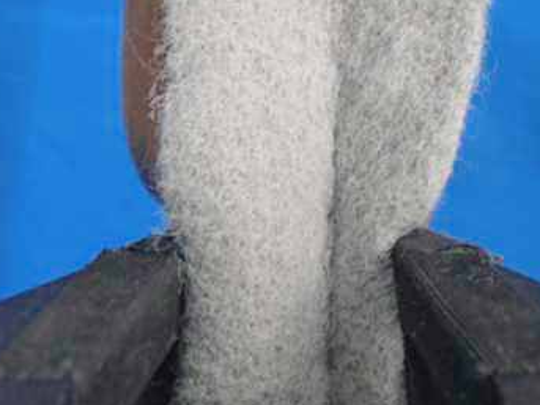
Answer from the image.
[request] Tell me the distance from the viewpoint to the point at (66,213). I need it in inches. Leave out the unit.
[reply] 10.7
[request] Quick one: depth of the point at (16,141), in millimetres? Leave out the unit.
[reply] 275
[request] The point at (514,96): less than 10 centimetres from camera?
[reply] no
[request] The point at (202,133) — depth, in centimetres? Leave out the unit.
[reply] 12.8
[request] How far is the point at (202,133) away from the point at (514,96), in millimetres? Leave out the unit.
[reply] 175
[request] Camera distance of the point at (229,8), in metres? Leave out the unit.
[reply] 0.126
